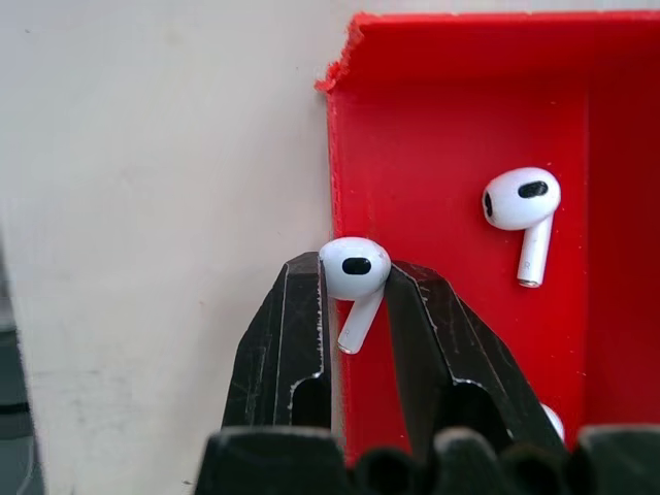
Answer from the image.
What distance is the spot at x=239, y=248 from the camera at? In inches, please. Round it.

approximately 4 inches

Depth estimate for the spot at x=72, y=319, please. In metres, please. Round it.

approximately 0.11 metres

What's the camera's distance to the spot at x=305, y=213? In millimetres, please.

approximately 113 millimetres

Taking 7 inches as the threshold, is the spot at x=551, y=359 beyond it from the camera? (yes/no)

no

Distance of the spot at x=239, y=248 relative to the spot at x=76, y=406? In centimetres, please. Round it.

approximately 7 centimetres

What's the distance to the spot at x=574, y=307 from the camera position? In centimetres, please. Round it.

approximately 12 centimetres

